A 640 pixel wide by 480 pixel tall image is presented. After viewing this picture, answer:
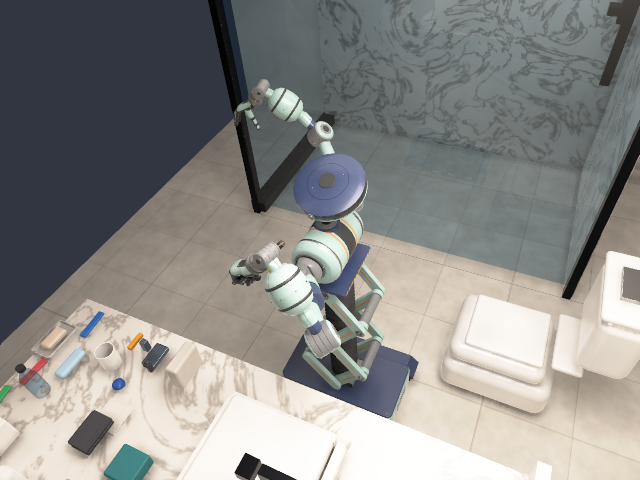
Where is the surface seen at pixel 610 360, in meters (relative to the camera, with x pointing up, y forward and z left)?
(-0.511, 2.087, -1.232)

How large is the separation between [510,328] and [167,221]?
102.85 inches

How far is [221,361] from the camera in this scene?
1.90m

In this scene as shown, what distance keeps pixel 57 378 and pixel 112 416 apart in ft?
1.04

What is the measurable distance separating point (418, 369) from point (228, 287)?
1.36m

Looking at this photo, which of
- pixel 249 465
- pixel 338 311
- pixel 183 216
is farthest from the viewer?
pixel 183 216

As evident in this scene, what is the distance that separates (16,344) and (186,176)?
182.3 centimetres

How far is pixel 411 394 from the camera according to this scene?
271.0cm

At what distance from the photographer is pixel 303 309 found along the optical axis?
1.40 metres

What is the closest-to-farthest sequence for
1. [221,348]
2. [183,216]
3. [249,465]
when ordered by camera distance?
[249,465] → [221,348] → [183,216]

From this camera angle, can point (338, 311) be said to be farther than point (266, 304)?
No

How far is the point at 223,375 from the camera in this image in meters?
1.86

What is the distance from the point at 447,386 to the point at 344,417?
47.52 inches

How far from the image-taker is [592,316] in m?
2.14

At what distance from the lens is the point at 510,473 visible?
1.55 m

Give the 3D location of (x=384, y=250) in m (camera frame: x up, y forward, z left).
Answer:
(-0.074, 3.480, -0.456)

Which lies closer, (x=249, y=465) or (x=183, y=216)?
(x=249, y=465)

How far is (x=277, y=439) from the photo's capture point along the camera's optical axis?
1609mm

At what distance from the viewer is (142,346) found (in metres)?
1.85

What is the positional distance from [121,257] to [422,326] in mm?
2202

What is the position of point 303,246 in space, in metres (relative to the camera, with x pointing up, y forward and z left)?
(-0.024, 1.806, 0.061)

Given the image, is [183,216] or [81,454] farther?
[183,216]

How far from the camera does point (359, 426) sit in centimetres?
168.7
